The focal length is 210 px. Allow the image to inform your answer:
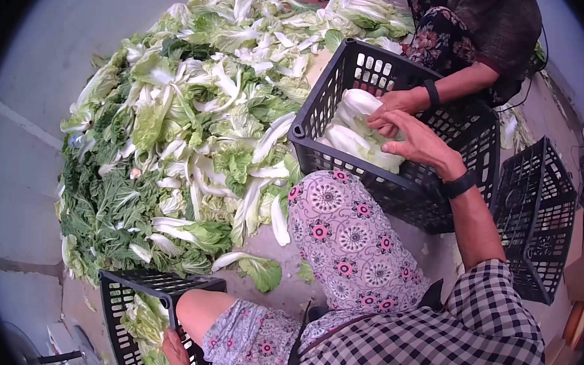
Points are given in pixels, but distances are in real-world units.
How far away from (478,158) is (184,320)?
0.805 m

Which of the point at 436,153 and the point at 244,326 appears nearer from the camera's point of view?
the point at 436,153

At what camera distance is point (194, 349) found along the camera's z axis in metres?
0.382

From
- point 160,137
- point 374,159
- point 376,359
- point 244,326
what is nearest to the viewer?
point 376,359

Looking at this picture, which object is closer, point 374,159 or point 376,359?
point 376,359

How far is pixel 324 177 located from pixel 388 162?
29.2 centimetres

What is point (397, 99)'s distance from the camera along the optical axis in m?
0.411

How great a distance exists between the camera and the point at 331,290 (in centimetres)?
31.2

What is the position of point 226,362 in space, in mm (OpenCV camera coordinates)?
(-131, 337, 276)

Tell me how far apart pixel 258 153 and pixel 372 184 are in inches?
13.95

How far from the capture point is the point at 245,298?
60.6 cm

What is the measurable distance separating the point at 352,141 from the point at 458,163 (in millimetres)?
302

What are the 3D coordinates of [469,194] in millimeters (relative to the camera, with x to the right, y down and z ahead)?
(266, 14, 234)

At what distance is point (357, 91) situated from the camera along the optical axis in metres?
0.475

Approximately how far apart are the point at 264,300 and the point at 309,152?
470mm

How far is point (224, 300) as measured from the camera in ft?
1.194

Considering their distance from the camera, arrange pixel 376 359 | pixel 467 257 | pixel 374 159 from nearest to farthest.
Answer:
pixel 376 359
pixel 467 257
pixel 374 159

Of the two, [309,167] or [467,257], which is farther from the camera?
[309,167]

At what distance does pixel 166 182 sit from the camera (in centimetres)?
58.8

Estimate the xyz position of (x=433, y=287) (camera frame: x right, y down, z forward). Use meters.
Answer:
(0.243, 0.179, 0.270)

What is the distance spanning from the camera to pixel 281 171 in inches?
25.73

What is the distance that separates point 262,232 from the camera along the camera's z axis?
648 millimetres

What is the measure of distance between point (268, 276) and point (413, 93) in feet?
2.088
